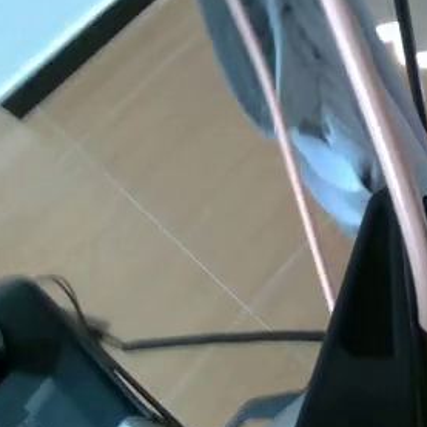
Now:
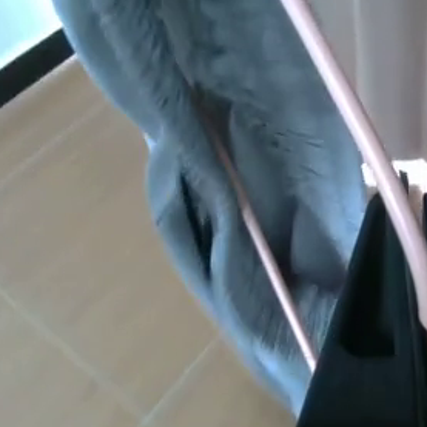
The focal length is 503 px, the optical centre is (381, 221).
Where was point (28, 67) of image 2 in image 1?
out of view
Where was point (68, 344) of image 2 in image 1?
[183, 242]
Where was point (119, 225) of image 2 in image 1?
[223, 139]
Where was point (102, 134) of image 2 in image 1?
[207, 55]
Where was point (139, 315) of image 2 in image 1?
[241, 219]
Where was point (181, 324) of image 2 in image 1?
[277, 229]
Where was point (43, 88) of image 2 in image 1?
[156, 12]
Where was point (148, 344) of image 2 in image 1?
[249, 245]
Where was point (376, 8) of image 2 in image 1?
out of view
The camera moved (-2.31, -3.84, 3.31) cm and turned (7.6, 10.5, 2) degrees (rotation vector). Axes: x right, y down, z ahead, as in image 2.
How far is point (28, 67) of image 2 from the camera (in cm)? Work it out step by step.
In image 1: out of view, so can't triangulate
Estimated depth ≈ 150.9 cm
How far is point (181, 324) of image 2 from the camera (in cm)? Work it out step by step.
In image 1: (277, 229)
Lens distortion: small
Corrected for the turn = (277, 229) rotated by (-7.6, -10.5, -2) degrees = (175, 304)
Shift in y = 304 - 324 = -20 px
Pixels from centre = 304 - 221 = 83 px
Depth = (focal length · move down - pixels from centre · move ahead) / shift = (503 · (-3.84) - 83 · 3.31) / (-20) = (-1931.52 - 274.73) / (-20) = -2206.25 / (-20) = 110.3 cm
